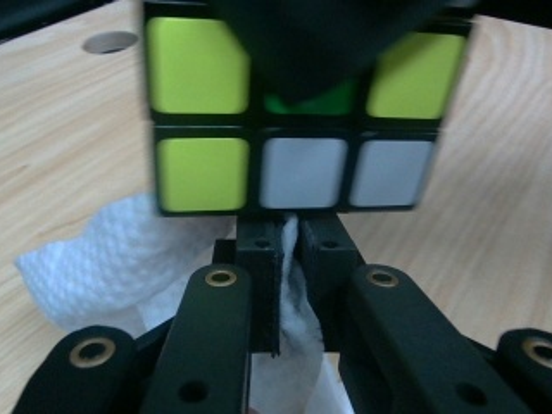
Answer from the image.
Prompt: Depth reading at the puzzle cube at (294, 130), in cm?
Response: 6.7 cm

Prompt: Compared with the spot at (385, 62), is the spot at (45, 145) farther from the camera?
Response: yep

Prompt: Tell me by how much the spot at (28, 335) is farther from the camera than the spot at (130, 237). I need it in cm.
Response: 3.6 cm

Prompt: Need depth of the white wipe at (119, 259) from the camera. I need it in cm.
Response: 11.1 cm

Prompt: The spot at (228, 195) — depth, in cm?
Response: 7.1 cm

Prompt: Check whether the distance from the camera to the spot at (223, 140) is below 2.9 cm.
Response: nope

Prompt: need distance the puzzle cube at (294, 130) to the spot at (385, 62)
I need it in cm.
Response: 1.9 cm

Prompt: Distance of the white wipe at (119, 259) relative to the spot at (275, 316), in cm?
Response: 5.6 cm

